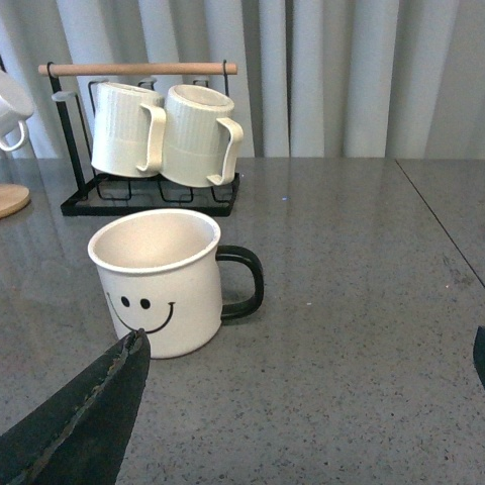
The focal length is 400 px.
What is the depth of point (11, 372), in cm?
29.8
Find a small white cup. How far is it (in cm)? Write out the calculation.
Pixel: (130, 118)
Opposite edges: (123, 176), (132, 86)
Apparent size = √((132 − 123)² + (176 − 86)²) = 90 px
True size ≈ 10.4 cm
Depth = focal length × true size ÷ apparent size = 400 × 10.4 ÷ 90 = 46.2 cm
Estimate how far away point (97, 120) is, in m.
0.467
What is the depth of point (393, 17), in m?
0.620
